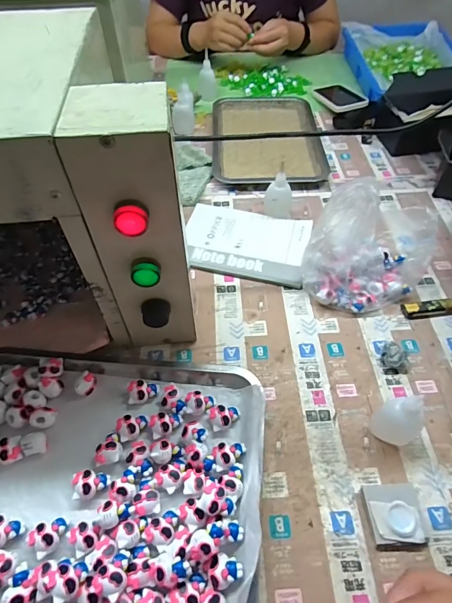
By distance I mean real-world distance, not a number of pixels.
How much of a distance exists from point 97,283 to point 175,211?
12.2 centimetres

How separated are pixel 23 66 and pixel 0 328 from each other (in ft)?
0.989

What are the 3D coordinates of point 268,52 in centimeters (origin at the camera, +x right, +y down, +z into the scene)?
(9.5, -55.2, 84.3)

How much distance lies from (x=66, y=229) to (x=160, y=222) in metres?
0.082

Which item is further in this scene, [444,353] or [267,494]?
[444,353]

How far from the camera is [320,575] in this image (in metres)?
0.337

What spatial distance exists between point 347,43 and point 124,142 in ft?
2.999

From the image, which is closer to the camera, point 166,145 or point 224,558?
point 166,145

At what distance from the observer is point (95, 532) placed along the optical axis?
0.340 m

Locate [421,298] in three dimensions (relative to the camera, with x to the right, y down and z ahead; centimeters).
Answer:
(27.4, -0.4, 53.2)

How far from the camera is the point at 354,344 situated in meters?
0.485

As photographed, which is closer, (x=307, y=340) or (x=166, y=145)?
(x=166, y=145)

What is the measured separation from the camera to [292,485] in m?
0.382

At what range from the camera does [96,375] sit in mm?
451

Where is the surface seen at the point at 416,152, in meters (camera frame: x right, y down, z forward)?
(0.346, -0.270, 0.690)

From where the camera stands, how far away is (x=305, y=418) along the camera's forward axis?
0.425 m

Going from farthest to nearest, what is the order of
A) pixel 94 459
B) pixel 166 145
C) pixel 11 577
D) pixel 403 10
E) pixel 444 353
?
1. pixel 403 10
2. pixel 444 353
3. pixel 94 459
4. pixel 11 577
5. pixel 166 145

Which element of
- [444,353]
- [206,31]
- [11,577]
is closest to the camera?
[11,577]

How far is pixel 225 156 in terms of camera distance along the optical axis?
72.0cm

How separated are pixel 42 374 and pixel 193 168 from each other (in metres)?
0.445

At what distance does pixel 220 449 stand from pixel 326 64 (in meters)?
0.972

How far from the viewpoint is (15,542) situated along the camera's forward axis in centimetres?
34.5

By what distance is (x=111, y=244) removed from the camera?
345 mm
